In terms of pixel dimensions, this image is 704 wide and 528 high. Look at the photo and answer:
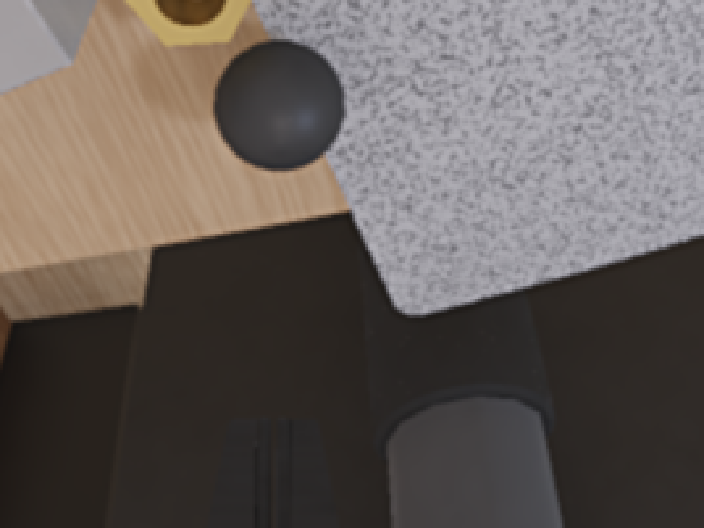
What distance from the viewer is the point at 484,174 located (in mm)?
290

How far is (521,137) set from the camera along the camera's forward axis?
0.279m

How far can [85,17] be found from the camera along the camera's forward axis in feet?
0.643

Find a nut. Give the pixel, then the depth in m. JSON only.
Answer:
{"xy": [193, 11], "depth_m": 0.225}

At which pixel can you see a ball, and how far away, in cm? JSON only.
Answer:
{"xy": [279, 106], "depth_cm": 21.9}

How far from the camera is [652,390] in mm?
609
